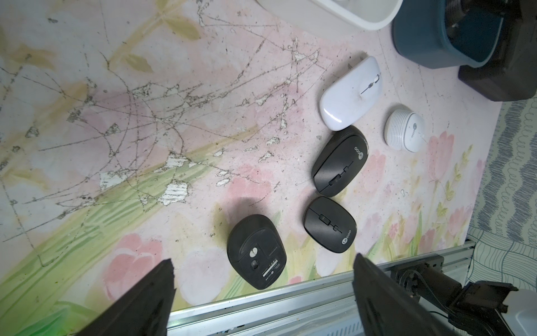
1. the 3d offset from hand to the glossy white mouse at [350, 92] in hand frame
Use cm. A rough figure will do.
Right 11 cm, up 6 cm, forward 18 cm.
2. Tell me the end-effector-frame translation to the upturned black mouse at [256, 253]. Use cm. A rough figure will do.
Left 1 cm, down 8 cm, forward 8 cm.
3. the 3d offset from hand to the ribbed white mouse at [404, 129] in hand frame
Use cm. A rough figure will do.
Right 21 cm, up 0 cm, forward 21 cm.
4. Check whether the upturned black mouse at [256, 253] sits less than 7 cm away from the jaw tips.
No.
